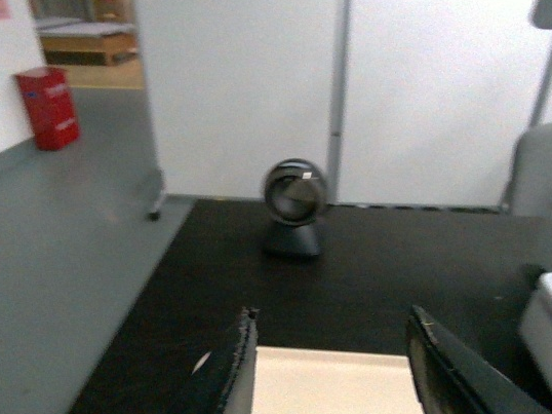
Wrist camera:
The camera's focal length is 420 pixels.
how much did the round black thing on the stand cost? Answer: i can't tell its price from a photo.
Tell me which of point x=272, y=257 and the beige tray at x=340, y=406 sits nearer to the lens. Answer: the beige tray at x=340, y=406
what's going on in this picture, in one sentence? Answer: a gripper's dark fingers reach over a black table with a pale flat item in front and a round black device on a stand further back, with white panels behind the table.
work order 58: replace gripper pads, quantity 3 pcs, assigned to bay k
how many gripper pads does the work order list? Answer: 3 pcs
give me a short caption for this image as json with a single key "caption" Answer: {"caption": "a round black device on a stand on a dark table, seen between gripper fingers"}
